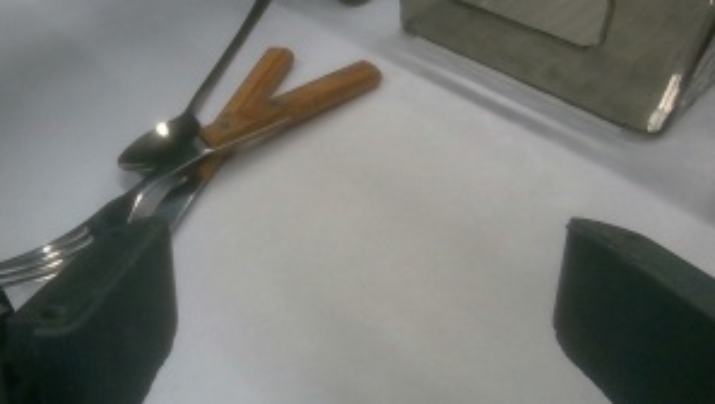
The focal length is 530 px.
I'd like the distance from the camera to pixel (427, 376).
=> 0.174 m
Order pixel (42, 152) and pixel (675, 39) by distance to the camera: which is closest?
=> Pixel (675, 39)
pixel (294, 128) or pixel (54, 236) nearer to camera
=> Pixel (54, 236)
Could you estimate how far pixel (258, 205) is from the camera?
=> 0.228 m
